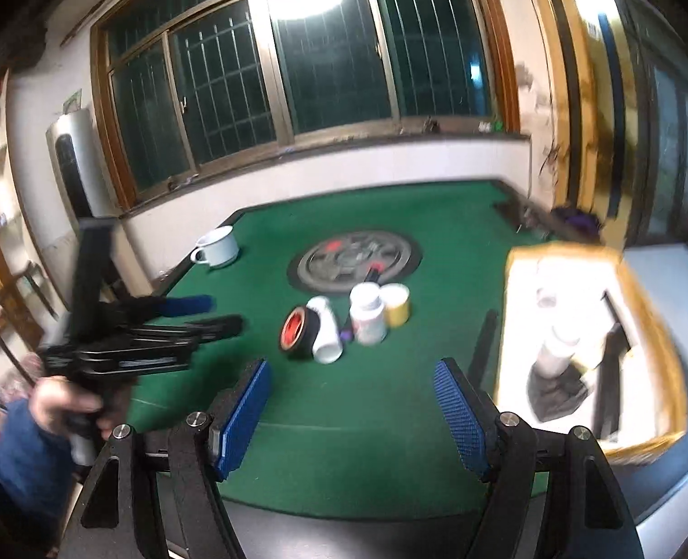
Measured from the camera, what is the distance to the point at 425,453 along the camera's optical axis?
7.34 inches

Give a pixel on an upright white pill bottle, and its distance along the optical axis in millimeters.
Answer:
(368, 316), 279 millimeters

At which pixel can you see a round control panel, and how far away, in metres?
(355, 262), 0.458 metres

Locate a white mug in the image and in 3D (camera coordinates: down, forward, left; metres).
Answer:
[217, 248], at (-0.065, 0.523, 0.257)

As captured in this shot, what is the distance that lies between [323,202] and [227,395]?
758mm

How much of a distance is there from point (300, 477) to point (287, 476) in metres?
0.01

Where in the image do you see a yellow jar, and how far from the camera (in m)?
(396, 305), 0.303 m

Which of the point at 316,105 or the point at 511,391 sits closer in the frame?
the point at 511,391

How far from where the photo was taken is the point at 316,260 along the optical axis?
49.0 cm

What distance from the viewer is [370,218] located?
0.61 metres

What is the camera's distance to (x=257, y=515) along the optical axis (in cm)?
15.6

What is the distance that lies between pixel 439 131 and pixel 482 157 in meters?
0.29

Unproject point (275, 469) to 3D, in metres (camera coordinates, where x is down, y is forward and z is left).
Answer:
(0.162, 0.194, 0.060)

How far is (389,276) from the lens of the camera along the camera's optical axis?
40.9 centimetres

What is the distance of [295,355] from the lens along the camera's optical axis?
0.31 metres

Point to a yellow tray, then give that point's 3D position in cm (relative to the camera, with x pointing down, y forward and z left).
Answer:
[561,250], at (-4.4, 30.1, -30.3)

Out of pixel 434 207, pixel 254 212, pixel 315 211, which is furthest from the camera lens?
pixel 254 212

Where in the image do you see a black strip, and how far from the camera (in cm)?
[484, 343], 26.7 cm

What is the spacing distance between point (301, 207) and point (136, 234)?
164.2 cm

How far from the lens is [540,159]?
125.6cm

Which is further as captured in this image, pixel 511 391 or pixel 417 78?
pixel 417 78

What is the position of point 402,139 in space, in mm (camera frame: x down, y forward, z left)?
(-739, 1311, -304)

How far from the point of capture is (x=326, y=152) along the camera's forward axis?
1.38 m
